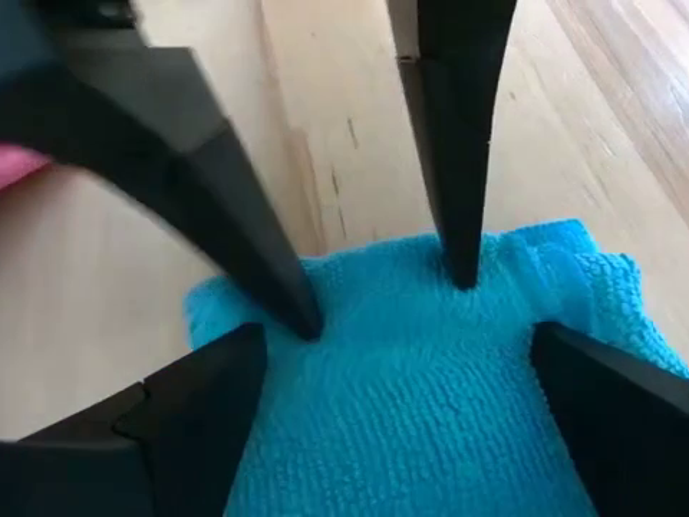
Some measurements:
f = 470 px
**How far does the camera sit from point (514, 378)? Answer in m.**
0.112

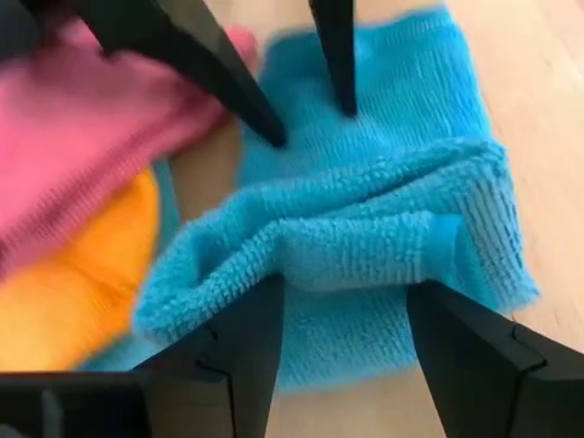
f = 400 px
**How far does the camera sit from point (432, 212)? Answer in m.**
0.104

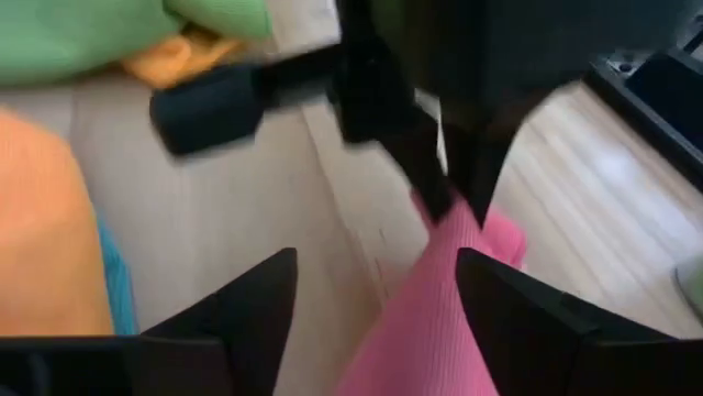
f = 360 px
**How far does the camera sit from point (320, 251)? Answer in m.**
0.193

